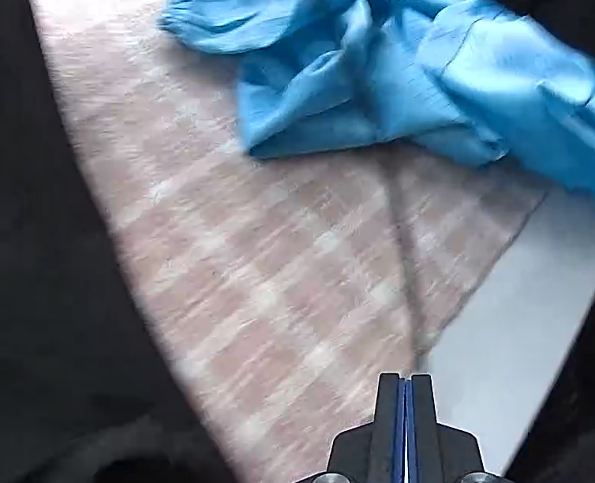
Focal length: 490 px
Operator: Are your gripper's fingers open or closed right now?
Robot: My gripper's fingers look closed, or very nearly so.
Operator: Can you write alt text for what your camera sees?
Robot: A robot gripper points toward crumpled blue fabric lying on a pink and white checked cloth.
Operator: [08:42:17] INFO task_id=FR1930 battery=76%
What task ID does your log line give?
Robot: The log line gives the task ID as FR1930.
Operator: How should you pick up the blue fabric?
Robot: Pinch a raised fold and lift gently.
Operator: How far is the crumpled blue garment near x=414, y=64 from the spot near x=256, y=263, in centimetres?
Robot: around 13.7 cm
